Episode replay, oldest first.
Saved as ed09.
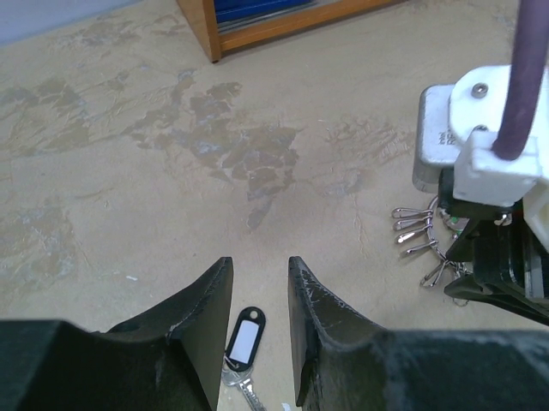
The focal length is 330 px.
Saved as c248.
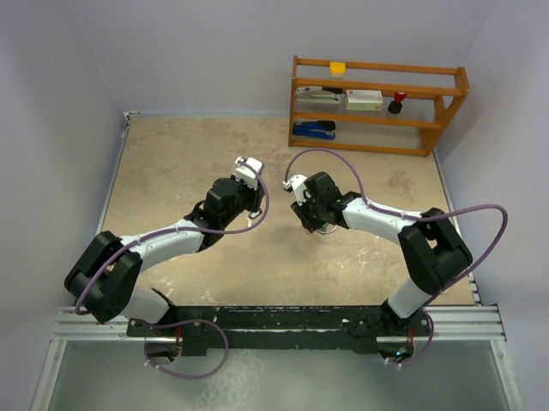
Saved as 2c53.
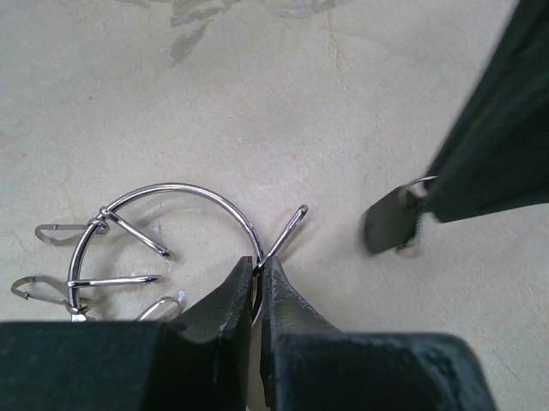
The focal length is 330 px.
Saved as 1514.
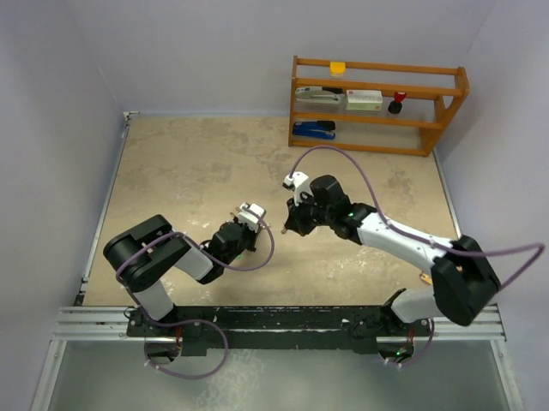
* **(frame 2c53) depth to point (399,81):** 19.7cm
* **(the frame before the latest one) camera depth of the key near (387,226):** 12.7cm
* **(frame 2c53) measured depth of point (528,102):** 7.0cm
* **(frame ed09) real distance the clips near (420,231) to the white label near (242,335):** 18.0cm
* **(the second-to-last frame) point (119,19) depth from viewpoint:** 20.9cm
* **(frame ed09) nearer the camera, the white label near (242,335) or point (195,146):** The white label near (242,335)
